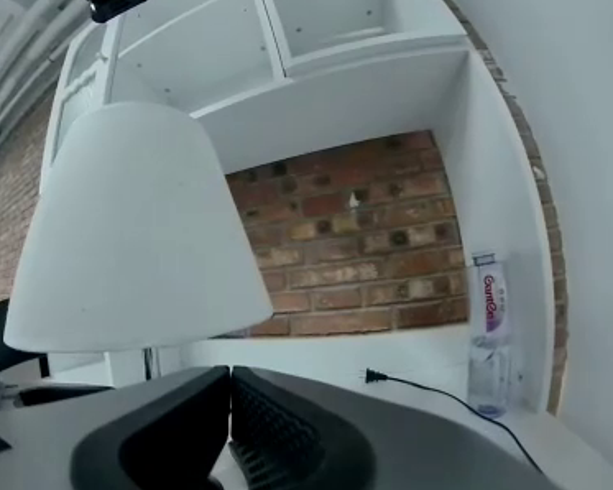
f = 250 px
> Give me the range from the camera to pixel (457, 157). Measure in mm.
463 millimeters
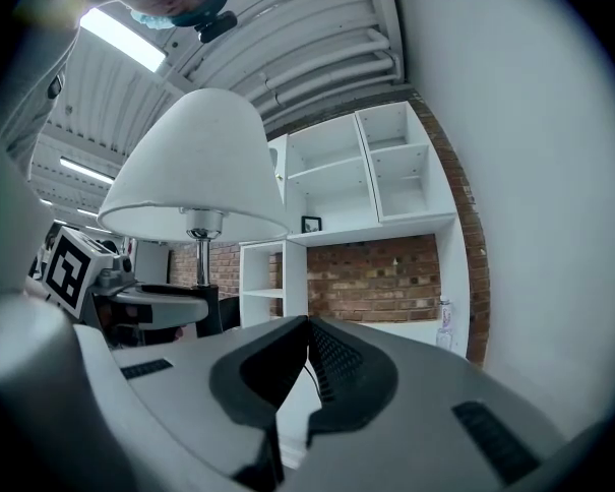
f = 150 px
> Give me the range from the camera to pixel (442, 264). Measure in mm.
554 millimeters
